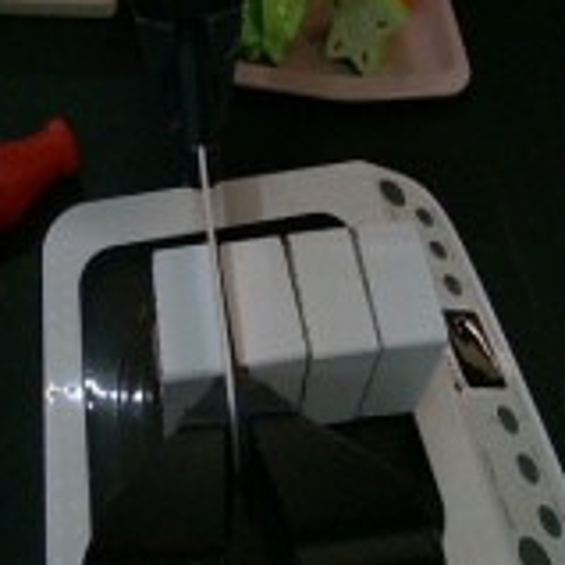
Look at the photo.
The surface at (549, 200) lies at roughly 27.9 cm from the camera.
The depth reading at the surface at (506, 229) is 26.7 cm.
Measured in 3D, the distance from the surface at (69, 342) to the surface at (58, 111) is 12.1 cm.
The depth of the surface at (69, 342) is 19.5 cm.
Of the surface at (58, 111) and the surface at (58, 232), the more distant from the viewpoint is the surface at (58, 111).
